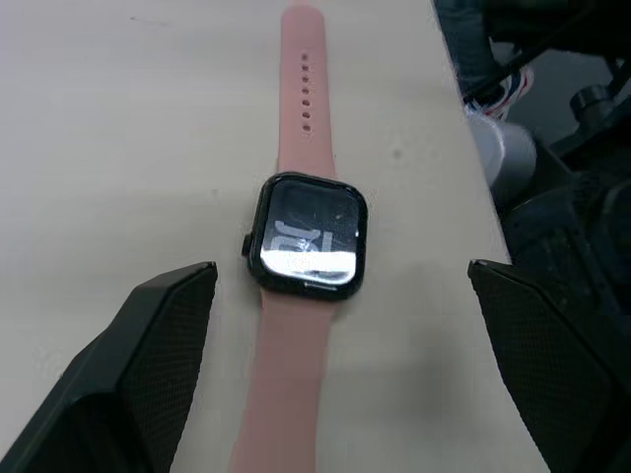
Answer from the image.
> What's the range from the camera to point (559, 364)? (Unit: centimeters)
6.7
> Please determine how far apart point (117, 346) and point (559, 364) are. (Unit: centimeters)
7.3
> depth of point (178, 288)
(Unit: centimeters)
7.6
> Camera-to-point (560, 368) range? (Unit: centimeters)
6.6
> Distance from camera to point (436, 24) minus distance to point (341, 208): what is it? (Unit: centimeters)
6.8
